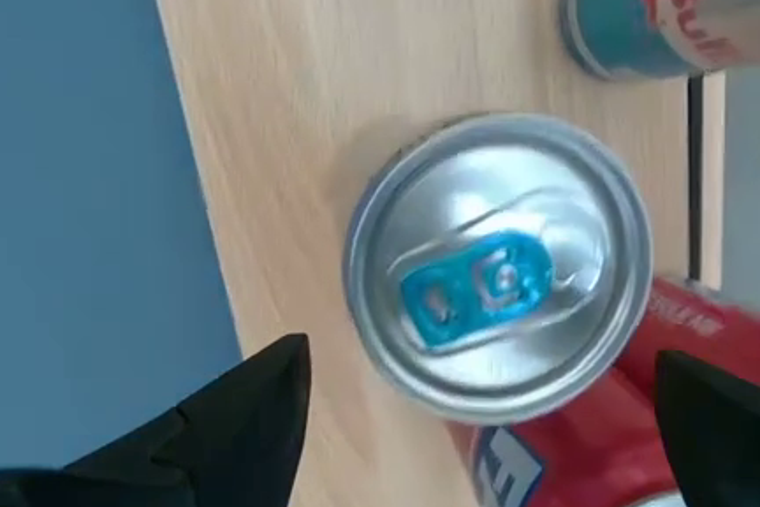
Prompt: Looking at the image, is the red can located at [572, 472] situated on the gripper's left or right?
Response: Right

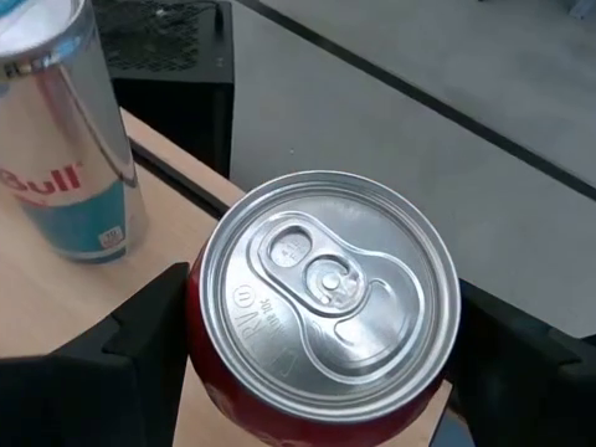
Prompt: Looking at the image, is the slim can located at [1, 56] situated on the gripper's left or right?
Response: Left

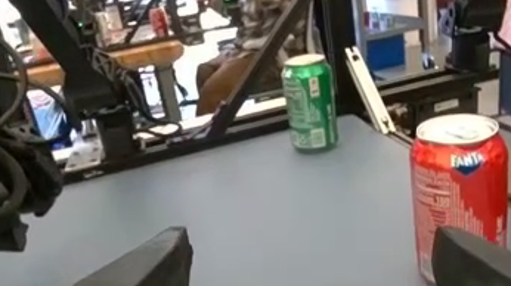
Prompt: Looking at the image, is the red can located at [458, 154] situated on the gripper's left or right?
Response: Right

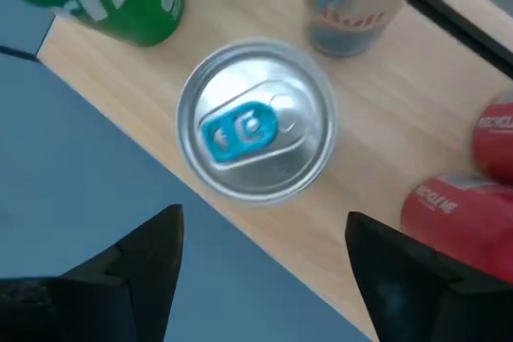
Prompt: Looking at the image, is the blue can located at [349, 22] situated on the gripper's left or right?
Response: Right

